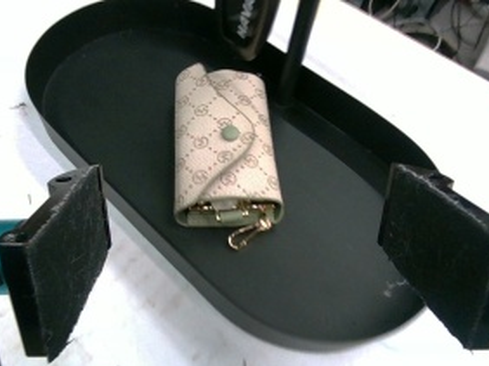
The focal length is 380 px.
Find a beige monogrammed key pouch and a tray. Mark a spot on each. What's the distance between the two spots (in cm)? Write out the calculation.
Beige monogrammed key pouch: pixel (226, 179), depth ~ 20.7 cm
Tray: pixel (311, 288), depth ~ 20.5 cm
Offset across the image ~ 7.5 cm
Depth offset = 20.7 - 20.5 = 0.2 cm
Total distance = sqrt(offset across the image**2 + depth offset**2) = sqrt(7.5**2 + 0.2**2) = 7.5 cm
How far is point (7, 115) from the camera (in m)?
0.261
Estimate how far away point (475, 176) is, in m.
0.257
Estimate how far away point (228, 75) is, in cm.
25.8
